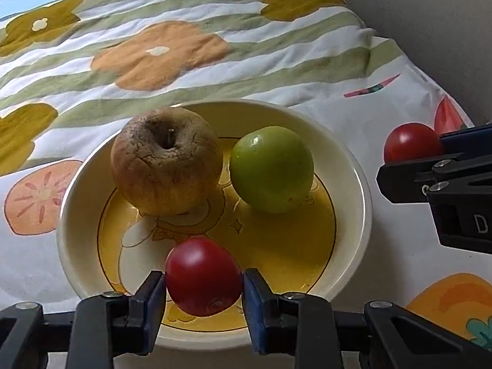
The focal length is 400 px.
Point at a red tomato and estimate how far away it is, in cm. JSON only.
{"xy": [204, 283], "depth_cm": 14.1}
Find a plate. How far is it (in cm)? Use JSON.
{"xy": [310, 249], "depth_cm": 24.0}
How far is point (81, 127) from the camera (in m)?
0.648
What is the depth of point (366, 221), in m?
0.217
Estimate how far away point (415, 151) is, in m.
0.160
